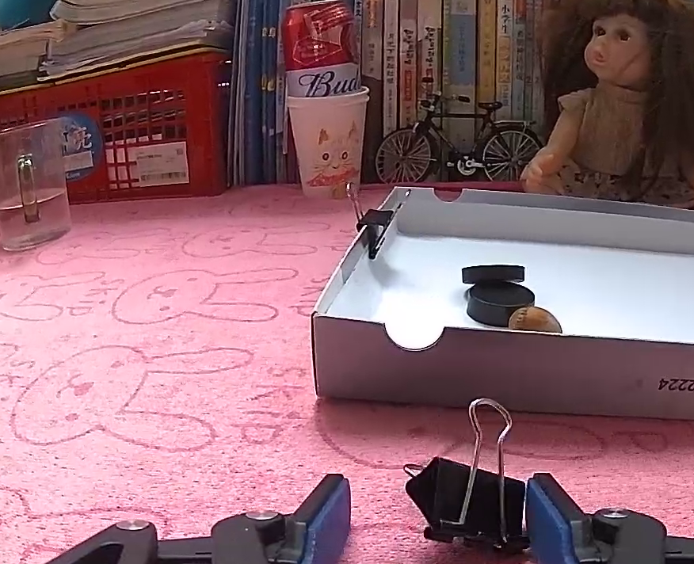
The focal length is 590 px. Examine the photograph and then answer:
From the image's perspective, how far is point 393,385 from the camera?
0.216 m

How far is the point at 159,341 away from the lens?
28.4 centimetres

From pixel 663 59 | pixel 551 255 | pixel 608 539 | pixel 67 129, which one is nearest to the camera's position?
pixel 608 539

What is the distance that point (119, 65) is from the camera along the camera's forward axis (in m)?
0.552

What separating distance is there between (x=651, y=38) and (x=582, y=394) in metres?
0.368

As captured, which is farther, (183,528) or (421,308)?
(421,308)

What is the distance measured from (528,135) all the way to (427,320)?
1.175 ft

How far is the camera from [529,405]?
8.16 inches

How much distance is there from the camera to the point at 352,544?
6.18 inches

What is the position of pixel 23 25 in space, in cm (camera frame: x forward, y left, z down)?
(58.8, 40.0, -31.4)

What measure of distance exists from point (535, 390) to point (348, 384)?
69mm

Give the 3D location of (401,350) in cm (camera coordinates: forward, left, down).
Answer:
(20.9, -1.9, 2.4)

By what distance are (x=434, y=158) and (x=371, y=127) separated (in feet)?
0.254

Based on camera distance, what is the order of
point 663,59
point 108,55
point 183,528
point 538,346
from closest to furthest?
1. point 183,528
2. point 538,346
3. point 663,59
4. point 108,55

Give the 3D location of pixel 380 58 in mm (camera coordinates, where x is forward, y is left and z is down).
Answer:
(582, -28, -232)

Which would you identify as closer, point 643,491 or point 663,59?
point 643,491

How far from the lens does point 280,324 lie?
29.4cm

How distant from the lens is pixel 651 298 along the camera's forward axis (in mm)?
308

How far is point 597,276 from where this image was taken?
0.341 meters

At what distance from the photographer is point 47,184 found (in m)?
0.467

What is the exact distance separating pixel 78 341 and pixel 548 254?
0.956 feet

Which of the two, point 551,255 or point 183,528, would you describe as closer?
point 183,528

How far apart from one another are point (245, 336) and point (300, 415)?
0.253ft
